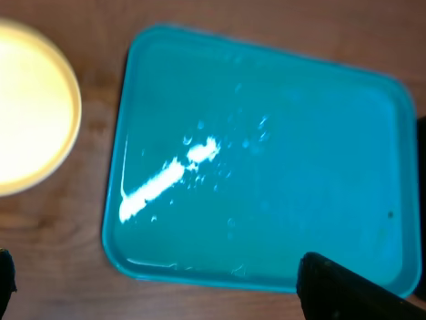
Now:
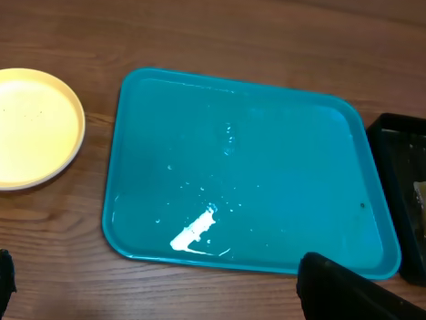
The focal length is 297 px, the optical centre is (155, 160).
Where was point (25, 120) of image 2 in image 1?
[4, 98]
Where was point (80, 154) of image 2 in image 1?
[75, 148]
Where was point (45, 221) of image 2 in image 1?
[36, 230]
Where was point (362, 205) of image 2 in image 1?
[390, 214]
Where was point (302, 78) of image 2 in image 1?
[352, 48]
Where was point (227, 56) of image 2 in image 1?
[264, 11]
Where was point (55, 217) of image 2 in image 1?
[47, 225]
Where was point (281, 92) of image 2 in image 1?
[325, 69]
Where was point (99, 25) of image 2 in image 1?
out of view
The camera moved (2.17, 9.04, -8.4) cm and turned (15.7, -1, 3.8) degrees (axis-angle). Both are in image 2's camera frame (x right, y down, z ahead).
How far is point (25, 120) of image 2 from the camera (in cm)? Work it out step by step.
In image 1: (4, 98)
Lens distortion: small
Corrected for the turn = (4, 98) rotated by (-15.7, 1, -3.8) degrees = (12, 190)
Parallax in y = 190 - 120 = 70 px
Pixels from centre = 190 - 160 = 30 px
Depth = (focal length * move down - pixels from centre * move ahead) / parallax = (297 * 9.04 - 30 * (-8.4)) / 70 = (2684.88 - (-252)) / 70 = 2936.88 / 70 = 42.0 cm
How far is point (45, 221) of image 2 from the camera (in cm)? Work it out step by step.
In image 1: (36, 230)
Lens distortion: small
Corrected for the turn = (36, 230) rotated by (-15.7, 1, -3.8) degrees = (37, 332)
Parallax in y = 332 - 221 = 111 px
Pixels from centre = 332 - 160 = 172 px
Depth = (focal length * move down - pixels from centre * move ahead) / parallax = (297 * 9.04 - 172 * (-8.4)) / 111 = (2684.88 - (-1444.8)) / 111 = 4129.68 / 111 = 37.2 cm
